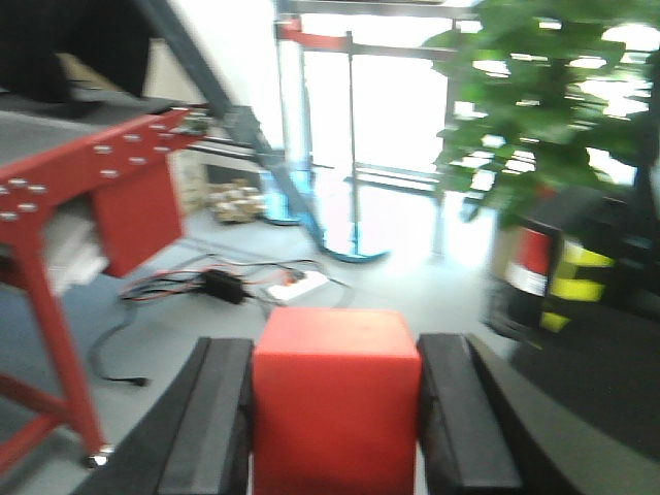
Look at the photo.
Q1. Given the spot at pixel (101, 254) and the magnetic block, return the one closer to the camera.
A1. the magnetic block

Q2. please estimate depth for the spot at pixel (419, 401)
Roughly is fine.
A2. 96 millimeters

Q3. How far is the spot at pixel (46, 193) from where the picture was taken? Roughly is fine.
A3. 916 millimeters

